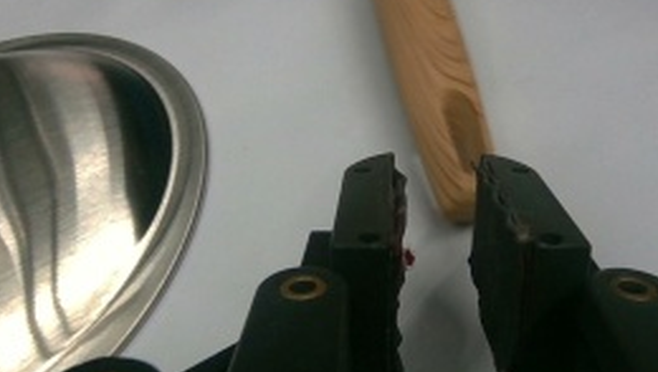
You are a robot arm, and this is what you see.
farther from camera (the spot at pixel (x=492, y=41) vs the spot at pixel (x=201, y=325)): spot at pixel (x=492, y=41)
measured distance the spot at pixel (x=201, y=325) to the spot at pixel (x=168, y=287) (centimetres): 1.4
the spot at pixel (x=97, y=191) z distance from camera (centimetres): 14.9
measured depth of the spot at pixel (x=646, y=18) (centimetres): 14.9
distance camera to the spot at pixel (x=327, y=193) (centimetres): 13.8
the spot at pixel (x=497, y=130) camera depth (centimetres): 13.8
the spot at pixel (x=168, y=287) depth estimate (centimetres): 13.2
